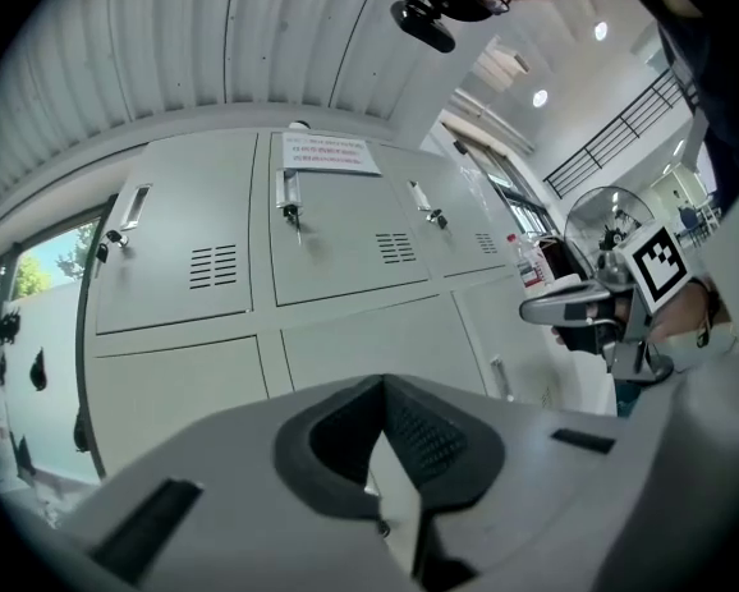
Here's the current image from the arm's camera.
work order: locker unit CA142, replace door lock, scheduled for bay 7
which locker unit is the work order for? the work order is for locker unit CA142.
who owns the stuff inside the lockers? can't tell from the photo
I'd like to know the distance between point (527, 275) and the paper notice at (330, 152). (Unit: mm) 679
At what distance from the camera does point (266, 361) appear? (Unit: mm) 212
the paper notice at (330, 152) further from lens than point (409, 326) yes
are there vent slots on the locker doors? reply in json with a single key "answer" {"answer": "yes"}
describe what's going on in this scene a wide fisheye view looks up at a bank of pale grey metal lockers, with gripper jaws in the foreground. on the right there's another handheld device with a black and white square marker on it, and behind it a bright room with a railing up high. a window on the left shows some greenery outside.
